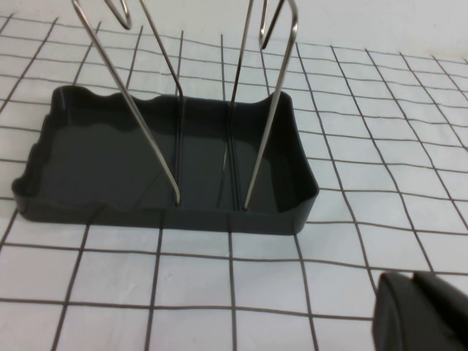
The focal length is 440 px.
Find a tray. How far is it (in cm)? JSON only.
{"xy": [88, 161], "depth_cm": 35.1}
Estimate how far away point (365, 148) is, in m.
0.434
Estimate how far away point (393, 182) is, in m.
0.403
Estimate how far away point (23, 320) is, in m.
0.252
